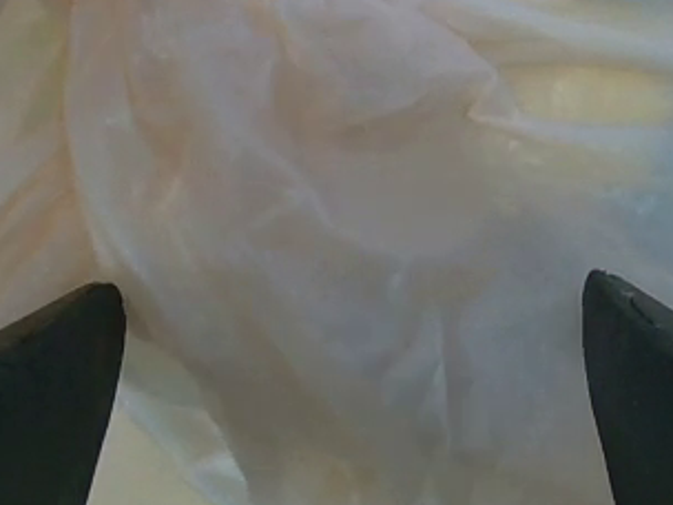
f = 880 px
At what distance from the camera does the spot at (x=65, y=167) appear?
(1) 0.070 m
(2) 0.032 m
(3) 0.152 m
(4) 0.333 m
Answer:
(3) 0.152 m
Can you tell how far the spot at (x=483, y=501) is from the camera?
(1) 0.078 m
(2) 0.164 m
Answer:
(2) 0.164 m
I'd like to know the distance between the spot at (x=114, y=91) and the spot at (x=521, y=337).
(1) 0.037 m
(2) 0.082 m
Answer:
(2) 0.082 m
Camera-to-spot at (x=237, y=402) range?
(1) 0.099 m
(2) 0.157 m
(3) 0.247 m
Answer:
(2) 0.157 m
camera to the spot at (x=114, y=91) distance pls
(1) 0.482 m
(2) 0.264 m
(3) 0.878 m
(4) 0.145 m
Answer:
(4) 0.145 m
